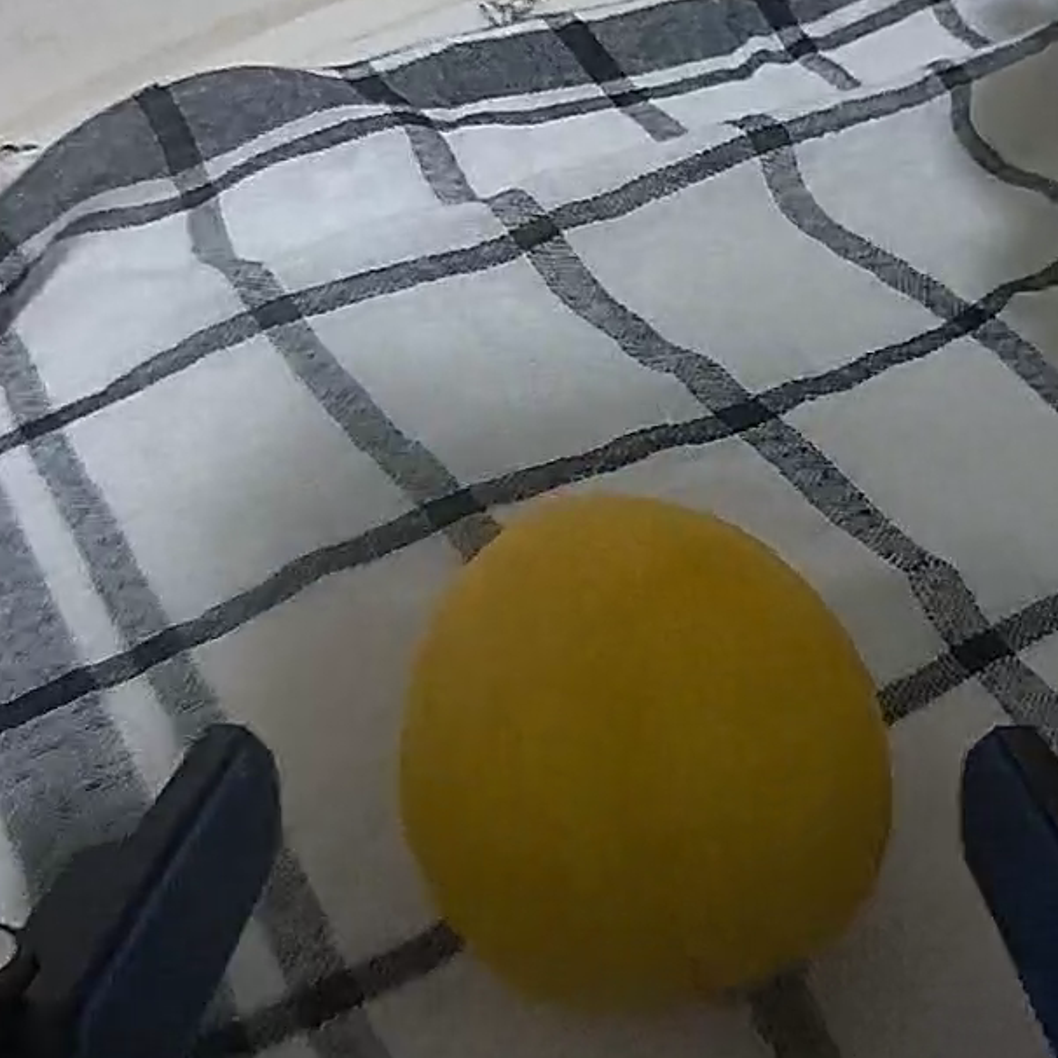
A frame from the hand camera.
How wide should I open the fingers to get around the round yellow fruit located at (645,769) in cm? Just the number. 5.0
Let me check the distance from the checked cloth located at (819,257) to the round yellow fruit located at (645,769). Report lengths in cm. Just the number. 14.2
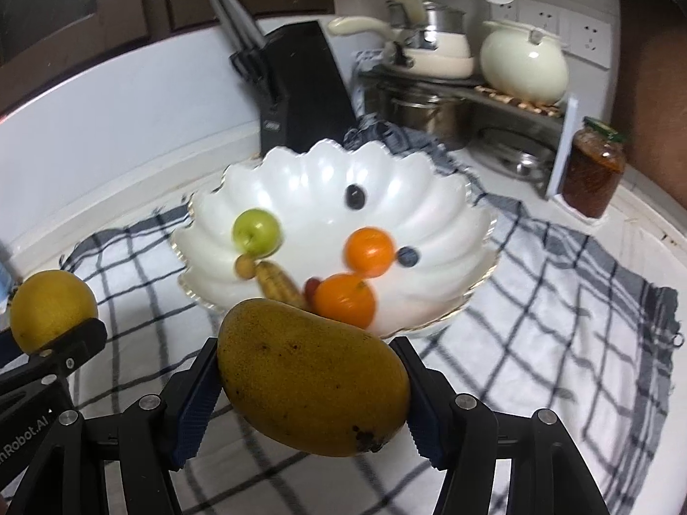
How wide should I open the fingers to get around the green apple in cm? Just the number. 4.9
Let me check the distance from the white scalloped bowl located at (425,209) to the green apple located at (257,235). Report lengths in cm. Just the number. 18.4
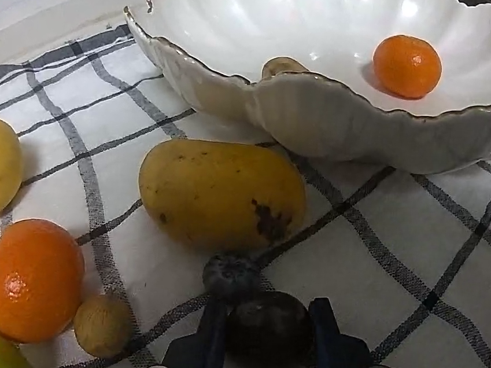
How wide should I open the fingers to get around the yellow mango in cm? Just the number. 4.3
Let me check the distance from the yellow mango located at (218,197) to the small dark round fruit located at (269,330). Report lengths in cm. Just the number. 4.9
